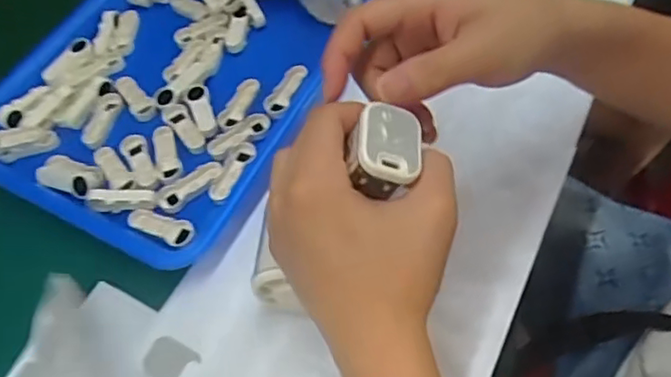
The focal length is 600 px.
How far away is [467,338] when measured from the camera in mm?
361

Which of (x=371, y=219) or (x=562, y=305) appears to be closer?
(x=371, y=219)

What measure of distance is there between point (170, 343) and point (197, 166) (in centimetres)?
12.8

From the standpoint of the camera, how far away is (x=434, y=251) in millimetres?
262

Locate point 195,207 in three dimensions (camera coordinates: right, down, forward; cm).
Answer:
(-9.9, 1.3, 42.1)

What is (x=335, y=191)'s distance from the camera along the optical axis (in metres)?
0.26

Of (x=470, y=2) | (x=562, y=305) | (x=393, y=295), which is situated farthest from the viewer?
(x=562, y=305)

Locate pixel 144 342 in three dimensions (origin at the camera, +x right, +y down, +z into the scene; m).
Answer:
(-0.119, 0.095, 0.378)

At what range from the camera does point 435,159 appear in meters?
0.28

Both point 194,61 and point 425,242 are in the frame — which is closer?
point 425,242

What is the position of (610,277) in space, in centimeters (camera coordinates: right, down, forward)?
(24.6, 7.9, 54.8)

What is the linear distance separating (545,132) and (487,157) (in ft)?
0.15

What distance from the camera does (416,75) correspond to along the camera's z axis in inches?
11.13

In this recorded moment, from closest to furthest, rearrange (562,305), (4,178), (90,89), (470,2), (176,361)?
1. (470,2)
2. (176,361)
3. (4,178)
4. (90,89)
5. (562,305)

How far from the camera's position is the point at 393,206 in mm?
266

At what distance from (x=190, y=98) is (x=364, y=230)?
0.872 ft

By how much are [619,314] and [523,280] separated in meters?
0.20

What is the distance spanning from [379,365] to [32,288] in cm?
33.5

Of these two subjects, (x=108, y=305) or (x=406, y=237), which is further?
(x=108, y=305)

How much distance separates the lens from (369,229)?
258 mm

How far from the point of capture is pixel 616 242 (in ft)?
1.84

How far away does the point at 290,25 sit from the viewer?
0.50 meters

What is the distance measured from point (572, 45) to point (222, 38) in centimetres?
30.1
